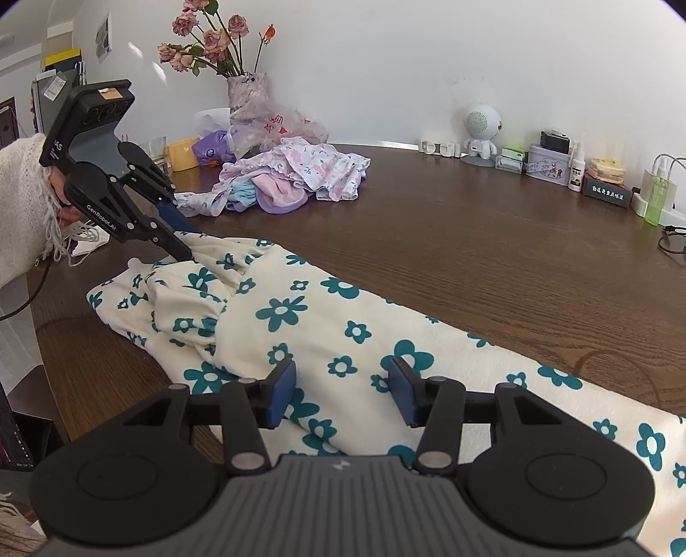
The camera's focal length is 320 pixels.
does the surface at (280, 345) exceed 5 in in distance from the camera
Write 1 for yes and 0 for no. 1
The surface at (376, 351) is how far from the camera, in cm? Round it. 17 cm
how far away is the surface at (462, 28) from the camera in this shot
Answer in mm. 484 mm
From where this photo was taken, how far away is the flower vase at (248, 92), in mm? 771 mm
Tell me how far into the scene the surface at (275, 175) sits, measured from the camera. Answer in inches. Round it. 16 in
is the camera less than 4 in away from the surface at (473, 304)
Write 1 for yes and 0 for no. 0
